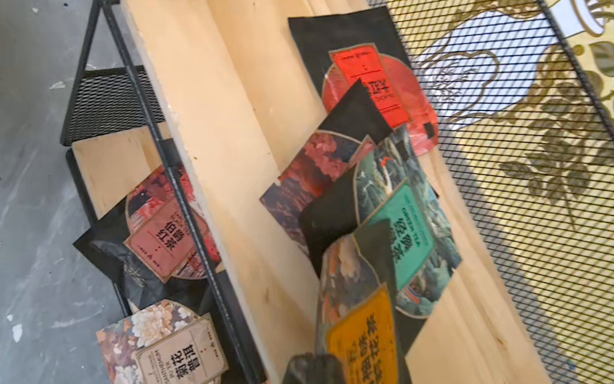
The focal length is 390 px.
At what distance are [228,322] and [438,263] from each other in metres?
0.108

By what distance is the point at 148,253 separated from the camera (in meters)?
0.272

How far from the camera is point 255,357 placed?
0.490 ft

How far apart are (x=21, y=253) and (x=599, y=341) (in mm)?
666

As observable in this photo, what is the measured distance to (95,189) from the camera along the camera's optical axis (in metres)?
0.271

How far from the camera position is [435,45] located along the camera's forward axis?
554 mm

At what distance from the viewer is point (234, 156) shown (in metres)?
0.156

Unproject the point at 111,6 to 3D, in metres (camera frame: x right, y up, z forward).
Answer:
(-0.080, 0.071, 0.153)

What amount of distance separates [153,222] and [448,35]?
464 millimetres

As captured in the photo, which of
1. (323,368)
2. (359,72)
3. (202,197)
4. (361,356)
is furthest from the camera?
(359,72)

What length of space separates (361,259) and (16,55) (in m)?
0.287

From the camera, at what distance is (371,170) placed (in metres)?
0.175

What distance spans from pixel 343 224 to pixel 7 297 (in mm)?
215

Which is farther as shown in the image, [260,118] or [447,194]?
[447,194]

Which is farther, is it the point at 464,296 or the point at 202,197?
the point at 464,296

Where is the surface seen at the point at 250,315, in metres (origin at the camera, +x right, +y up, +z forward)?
(-0.020, -0.041, 0.144)

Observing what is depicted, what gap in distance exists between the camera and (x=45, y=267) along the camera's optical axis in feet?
0.826

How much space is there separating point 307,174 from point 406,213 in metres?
0.053

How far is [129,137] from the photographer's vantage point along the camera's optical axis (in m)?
0.295

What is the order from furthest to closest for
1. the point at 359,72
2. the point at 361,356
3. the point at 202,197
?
1. the point at 359,72
2. the point at 202,197
3. the point at 361,356

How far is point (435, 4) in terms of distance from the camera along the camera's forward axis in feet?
1.743

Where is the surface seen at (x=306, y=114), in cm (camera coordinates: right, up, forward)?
(0.0, 3.5, 18.3)

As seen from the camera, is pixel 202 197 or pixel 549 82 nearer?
pixel 202 197
